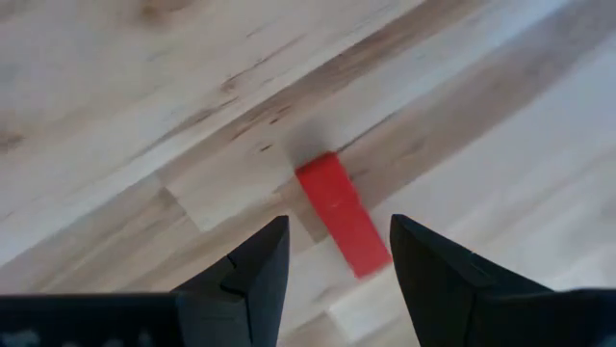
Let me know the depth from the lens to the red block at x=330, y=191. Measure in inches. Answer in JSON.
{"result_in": 6.8}

